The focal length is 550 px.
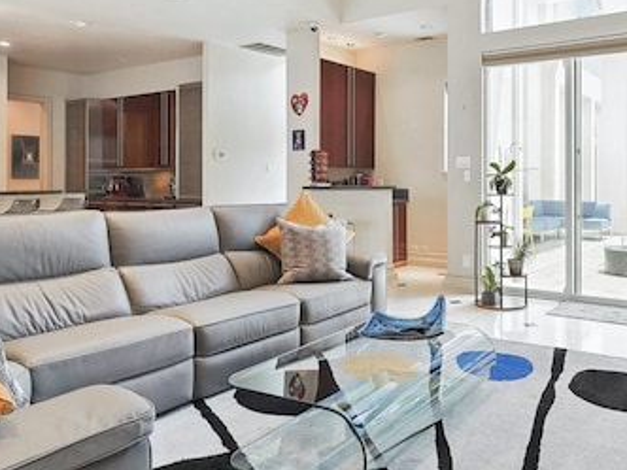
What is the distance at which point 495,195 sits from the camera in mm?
5254

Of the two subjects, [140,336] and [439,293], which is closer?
[140,336]

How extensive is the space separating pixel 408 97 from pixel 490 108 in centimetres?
203

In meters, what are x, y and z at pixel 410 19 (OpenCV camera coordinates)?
(1.09, -2.43, 5.93)

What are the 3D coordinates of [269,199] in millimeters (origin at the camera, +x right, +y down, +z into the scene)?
(-596, -549, 8330)

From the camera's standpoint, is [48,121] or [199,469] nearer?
[199,469]

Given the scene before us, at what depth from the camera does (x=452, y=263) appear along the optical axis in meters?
5.50

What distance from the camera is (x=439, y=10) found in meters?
5.47

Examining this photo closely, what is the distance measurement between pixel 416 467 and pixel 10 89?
368 inches

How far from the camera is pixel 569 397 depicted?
9.03 feet

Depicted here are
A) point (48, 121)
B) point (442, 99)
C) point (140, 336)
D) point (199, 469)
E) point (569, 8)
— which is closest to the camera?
point (199, 469)

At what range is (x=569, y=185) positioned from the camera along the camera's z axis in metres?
4.84

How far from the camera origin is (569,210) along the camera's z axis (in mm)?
4861

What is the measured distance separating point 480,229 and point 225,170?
3714 mm

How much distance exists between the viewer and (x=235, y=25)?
6.37 metres

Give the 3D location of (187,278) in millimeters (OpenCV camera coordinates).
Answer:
(-737, 250, 3648)

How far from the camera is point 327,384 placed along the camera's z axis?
235cm

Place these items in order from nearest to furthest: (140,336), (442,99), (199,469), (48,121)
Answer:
(199,469) → (140,336) → (442,99) → (48,121)

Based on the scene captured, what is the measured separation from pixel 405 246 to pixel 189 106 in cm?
359

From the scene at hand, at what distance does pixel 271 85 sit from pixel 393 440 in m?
6.51

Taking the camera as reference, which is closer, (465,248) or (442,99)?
(465,248)

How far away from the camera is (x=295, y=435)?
102 inches

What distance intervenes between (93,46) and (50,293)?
19.1 ft
